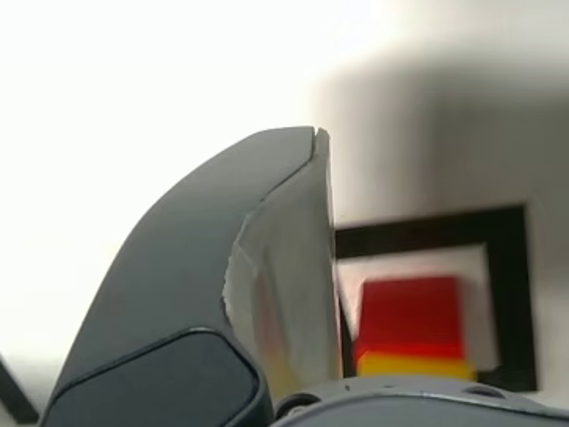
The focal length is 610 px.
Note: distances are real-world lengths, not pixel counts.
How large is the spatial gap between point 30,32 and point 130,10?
4.1cm

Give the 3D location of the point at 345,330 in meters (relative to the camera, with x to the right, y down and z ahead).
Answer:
(0.028, 0.053, 0.277)

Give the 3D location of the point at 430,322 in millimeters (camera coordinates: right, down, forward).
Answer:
(56, 42, 232)

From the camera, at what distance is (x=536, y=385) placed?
27.7 centimetres

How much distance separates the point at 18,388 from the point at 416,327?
230mm

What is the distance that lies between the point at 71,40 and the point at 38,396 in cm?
21.0

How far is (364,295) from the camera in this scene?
0.254 m

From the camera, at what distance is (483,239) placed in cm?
23.9

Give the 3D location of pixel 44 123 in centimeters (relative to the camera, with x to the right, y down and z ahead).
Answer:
(-9.4, -3.6, 24.4)

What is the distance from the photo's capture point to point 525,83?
202 mm

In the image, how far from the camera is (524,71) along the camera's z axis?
19.9cm

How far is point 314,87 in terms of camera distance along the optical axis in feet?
0.709

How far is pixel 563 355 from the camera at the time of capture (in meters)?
0.265

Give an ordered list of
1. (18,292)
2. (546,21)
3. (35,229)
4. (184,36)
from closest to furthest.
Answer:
(546,21)
(184,36)
(35,229)
(18,292)

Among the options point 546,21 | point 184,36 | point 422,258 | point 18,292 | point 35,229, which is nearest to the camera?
point 546,21

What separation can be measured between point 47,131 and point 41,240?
0.058 m

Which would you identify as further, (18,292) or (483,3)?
(18,292)

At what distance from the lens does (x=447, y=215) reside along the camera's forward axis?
236 millimetres

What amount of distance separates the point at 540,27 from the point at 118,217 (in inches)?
7.10

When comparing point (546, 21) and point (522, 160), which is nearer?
point (546, 21)

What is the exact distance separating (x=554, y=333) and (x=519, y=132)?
9.9 cm

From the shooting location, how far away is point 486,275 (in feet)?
0.815

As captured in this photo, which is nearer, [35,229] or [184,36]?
[184,36]
